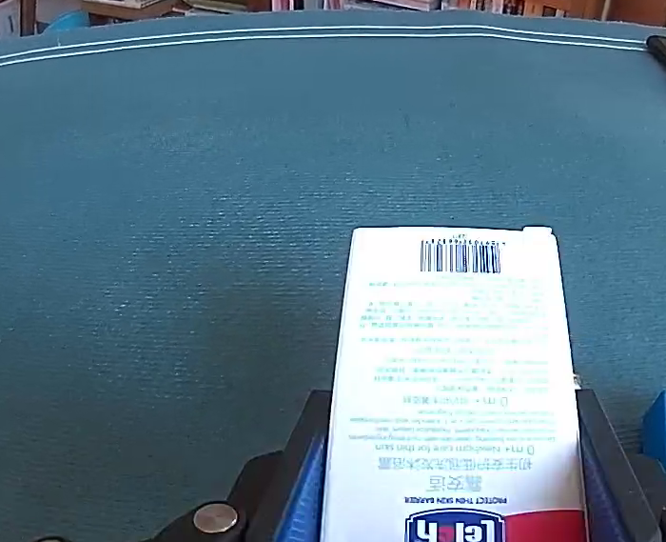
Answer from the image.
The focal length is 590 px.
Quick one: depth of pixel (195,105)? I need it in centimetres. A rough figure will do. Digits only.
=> 32
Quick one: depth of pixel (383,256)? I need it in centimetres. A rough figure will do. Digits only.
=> 12
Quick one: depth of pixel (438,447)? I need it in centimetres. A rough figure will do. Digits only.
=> 10
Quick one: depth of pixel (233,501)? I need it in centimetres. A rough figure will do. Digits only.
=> 9
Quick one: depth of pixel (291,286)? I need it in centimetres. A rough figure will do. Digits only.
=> 22
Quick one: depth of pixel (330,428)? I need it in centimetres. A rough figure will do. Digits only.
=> 10
